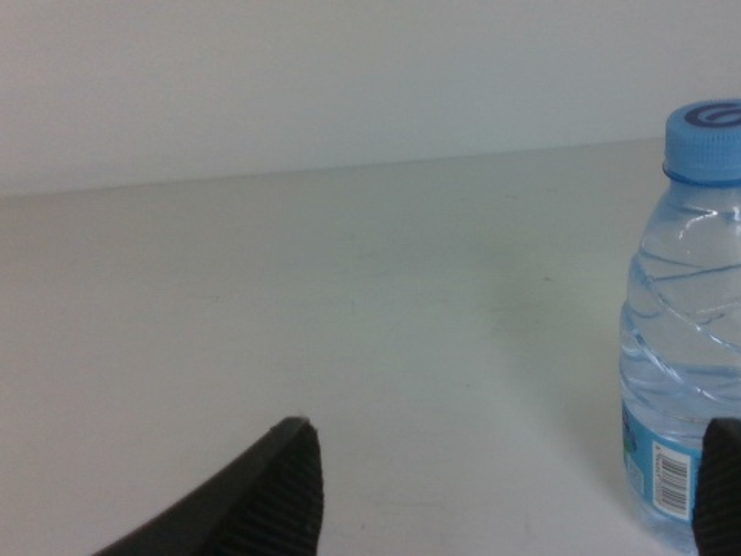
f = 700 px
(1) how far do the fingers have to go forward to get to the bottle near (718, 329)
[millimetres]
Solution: approx. 87 millimeters
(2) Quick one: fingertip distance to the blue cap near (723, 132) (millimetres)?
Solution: approx. 112 millimeters
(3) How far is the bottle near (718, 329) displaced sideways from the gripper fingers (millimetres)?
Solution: 65 millimeters to the right
